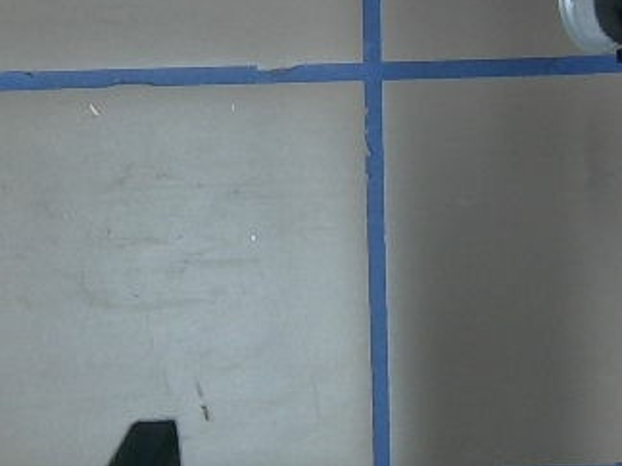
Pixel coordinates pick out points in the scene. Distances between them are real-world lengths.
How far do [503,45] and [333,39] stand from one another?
0.093 meters

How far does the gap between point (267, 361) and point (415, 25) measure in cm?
20.6

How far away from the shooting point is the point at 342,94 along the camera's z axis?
1.612 feet

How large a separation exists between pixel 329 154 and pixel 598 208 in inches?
6.02

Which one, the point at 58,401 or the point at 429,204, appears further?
the point at 58,401

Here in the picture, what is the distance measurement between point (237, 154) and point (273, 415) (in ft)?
0.499

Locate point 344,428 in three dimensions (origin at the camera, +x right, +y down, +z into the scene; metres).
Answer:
(0.020, 0.113, 0.522)

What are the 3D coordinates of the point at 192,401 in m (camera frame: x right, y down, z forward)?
(-0.068, 0.097, 0.527)

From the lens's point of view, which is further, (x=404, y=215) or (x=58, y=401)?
(x=58, y=401)

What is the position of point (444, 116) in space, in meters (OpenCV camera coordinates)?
(0.073, -0.064, 0.489)

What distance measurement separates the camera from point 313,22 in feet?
1.595

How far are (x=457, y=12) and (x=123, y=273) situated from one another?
0.236m

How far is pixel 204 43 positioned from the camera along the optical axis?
19.39 inches

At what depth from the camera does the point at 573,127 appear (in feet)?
1.590

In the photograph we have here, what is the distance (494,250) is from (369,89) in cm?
11.4

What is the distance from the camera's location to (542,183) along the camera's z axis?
49.1cm

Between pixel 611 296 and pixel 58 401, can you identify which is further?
pixel 58 401

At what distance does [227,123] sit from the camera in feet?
1.636

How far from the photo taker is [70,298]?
52.2cm

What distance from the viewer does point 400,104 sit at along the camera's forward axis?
49.0 cm

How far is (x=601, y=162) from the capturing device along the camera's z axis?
486mm
